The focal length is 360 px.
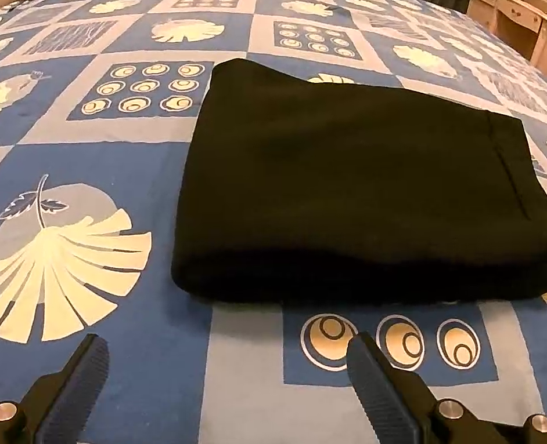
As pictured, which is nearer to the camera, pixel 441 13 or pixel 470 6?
pixel 441 13

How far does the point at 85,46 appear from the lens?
484mm

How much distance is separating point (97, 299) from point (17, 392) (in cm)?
7.5

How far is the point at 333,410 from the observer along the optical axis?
16.6 cm

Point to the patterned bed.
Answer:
(87, 436)

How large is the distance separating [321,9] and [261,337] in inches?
32.51

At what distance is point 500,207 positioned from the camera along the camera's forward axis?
0.227 metres

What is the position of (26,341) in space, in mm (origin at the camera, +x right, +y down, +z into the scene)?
(-141, 68, 160)

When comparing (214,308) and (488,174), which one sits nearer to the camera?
(214,308)

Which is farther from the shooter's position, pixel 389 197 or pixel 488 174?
pixel 488 174

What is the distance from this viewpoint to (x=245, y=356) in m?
0.180

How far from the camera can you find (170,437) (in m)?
0.144

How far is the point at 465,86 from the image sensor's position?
53.5 cm

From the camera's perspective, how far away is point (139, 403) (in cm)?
15.3

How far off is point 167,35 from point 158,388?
0.552 metres

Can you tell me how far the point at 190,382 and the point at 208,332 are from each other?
31mm

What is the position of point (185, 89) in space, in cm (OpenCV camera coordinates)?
(-9.7, -15.3, 37.8)

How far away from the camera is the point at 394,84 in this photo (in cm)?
47.0
